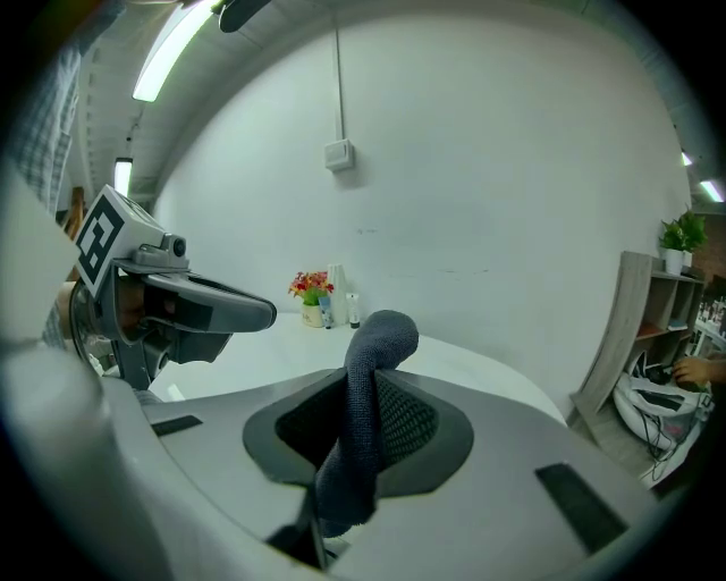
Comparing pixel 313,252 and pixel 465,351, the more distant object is pixel 313,252.
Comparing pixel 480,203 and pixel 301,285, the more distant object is pixel 301,285.
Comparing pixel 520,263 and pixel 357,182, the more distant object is pixel 357,182.
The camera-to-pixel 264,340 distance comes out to 513mm.
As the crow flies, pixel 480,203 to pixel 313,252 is 585mm.
